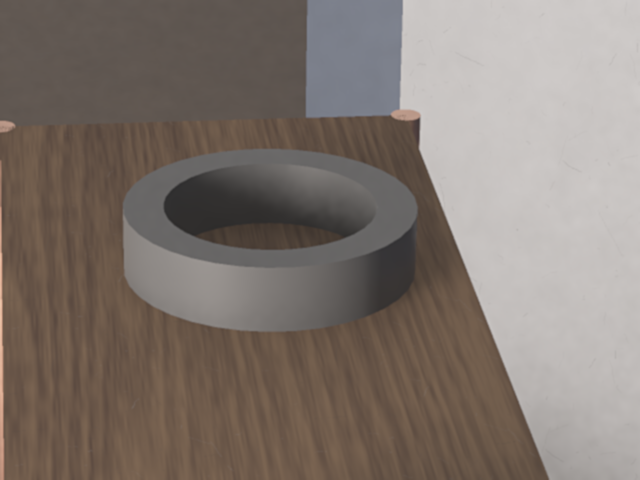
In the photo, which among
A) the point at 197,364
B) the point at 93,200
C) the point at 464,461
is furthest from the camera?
the point at 93,200

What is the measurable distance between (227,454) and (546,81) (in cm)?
125.6

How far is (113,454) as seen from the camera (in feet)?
2.628

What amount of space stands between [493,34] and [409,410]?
1248 mm

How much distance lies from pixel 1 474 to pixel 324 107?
2.935 m

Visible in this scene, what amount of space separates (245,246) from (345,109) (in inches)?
120.18

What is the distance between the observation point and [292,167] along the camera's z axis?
3.122ft

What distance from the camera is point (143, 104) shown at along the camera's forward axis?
414.5 centimetres

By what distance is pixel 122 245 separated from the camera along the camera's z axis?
942 mm

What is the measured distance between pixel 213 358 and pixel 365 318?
6.0 centimetres

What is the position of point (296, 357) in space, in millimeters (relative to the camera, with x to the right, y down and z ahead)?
(-8, 39, 863)

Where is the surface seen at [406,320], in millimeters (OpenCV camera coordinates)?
(30, 28, 889)

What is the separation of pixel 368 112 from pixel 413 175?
2951 millimetres

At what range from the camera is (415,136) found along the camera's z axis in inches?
41.82

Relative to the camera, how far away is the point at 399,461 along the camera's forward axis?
0.800 m

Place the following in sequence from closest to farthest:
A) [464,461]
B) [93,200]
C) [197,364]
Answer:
[464,461] < [197,364] < [93,200]

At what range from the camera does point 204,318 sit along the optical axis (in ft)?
2.897

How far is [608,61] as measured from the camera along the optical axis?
77.64 inches

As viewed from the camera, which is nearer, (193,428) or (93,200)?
(193,428)

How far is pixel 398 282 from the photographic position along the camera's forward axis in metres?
0.901

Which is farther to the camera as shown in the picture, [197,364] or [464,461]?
[197,364]

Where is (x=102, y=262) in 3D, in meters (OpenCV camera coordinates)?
(-0.078, 0.008, 0.928)
